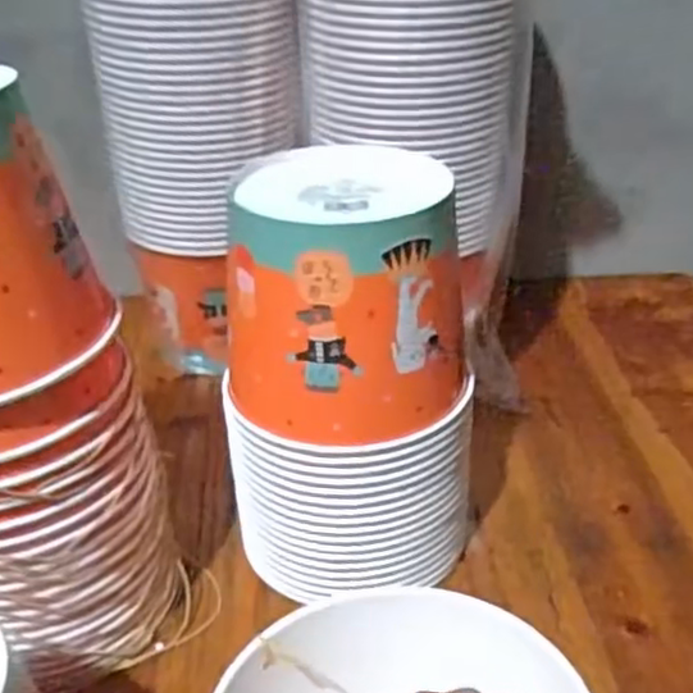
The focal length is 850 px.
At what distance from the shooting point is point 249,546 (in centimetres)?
59.1

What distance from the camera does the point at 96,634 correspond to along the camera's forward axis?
0.518 metres

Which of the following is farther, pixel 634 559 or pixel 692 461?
pixel 692 461

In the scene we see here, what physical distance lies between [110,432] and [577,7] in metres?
0.629

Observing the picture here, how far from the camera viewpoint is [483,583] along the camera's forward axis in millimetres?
571

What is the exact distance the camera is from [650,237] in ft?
3.155

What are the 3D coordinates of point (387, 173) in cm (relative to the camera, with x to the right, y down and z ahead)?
(2.5, -10.3, 52.6)

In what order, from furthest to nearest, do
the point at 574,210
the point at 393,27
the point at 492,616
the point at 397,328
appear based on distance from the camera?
the point at 574,210
the point at 393,27
the point at 397,328
the point at 492,616

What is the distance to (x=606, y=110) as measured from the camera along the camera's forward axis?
2.945 ft

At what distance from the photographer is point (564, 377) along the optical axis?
2.610 ft

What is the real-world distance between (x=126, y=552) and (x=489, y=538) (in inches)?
10.21

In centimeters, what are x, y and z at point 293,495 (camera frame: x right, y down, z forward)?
(-3.4, 9.9, 54.9)

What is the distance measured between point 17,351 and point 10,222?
6.2cm

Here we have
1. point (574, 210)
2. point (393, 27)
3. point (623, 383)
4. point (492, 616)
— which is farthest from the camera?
point (574, 210)

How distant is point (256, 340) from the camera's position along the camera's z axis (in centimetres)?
49.4

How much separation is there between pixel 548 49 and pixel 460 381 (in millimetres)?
480

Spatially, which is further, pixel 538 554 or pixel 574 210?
pixel 574 210

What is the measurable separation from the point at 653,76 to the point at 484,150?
1.022 feet

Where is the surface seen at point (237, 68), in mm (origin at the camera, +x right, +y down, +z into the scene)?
(-83, -210, 673)

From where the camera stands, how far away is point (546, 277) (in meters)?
0.976

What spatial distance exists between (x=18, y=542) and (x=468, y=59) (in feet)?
1.547

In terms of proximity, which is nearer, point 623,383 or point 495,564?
point 495,564

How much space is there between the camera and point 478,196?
69.6 centimetres
